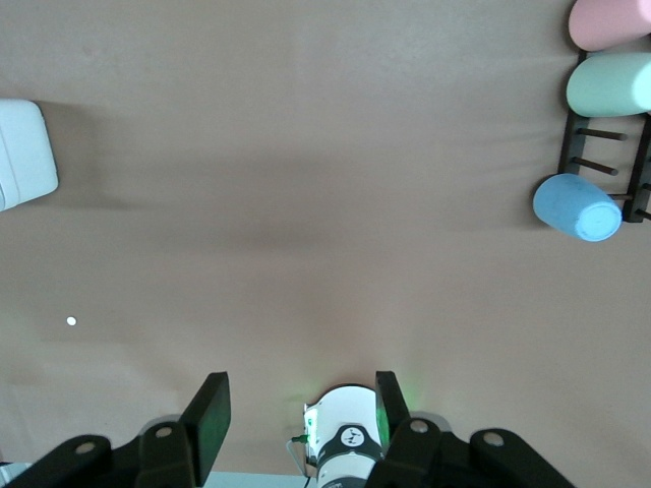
**Could you tell me how far apart the spot at pixel [30, 461] and the spot at pixel [613, 401] really are?
a: 1.24 meters
b: 0.12 meters
c: 0.57 meters
d: 0.26 meters**
a

**What's the camera depth reading for the spot at pixel [99, 147]?
a: 0.61 meters
b: 0.31 meters
c: 0.15 meters
d: 1.22 meters**
a

**How far does the spot at pixel [613, 401] lie from the point of view of this shot?
a: 1.52 meters
b: 0.71 meters**
b

**depth from camera for the spot at pixel [30, 461]
a: 1.80 meters
b: 0.90 meters**
b

**Estimate how far from the lens the spot at pixel [471, 246] is.
a: 0.63 meters
b: 1.01 meters**
a

**Estimate how far from the lens the spot at pixel [514, 445] is.
a: 0.10 meters
b: 0.22 meters
c: 0.48 meters
d: 1.04 meters**
a

**Which is more close to camera, the spot at pixel [388, 293] or the spot at pixel [120, 437]?
a: the spot at pixel [388, 293]
b: the spot at pixel [120, 437]**
a

